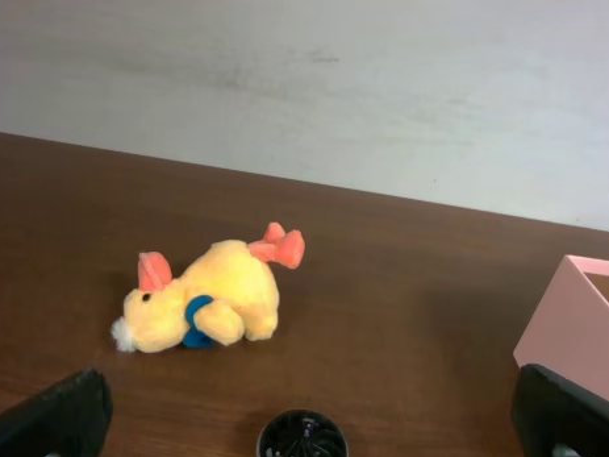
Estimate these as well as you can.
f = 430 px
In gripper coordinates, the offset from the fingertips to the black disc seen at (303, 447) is 0.2 inches left, 5.4 inches down and 3.6 inches forward.
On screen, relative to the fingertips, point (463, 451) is lower.
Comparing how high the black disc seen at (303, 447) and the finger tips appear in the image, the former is lower.
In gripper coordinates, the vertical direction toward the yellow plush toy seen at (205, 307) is down.
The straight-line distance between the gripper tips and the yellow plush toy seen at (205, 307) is 8.6 inches.
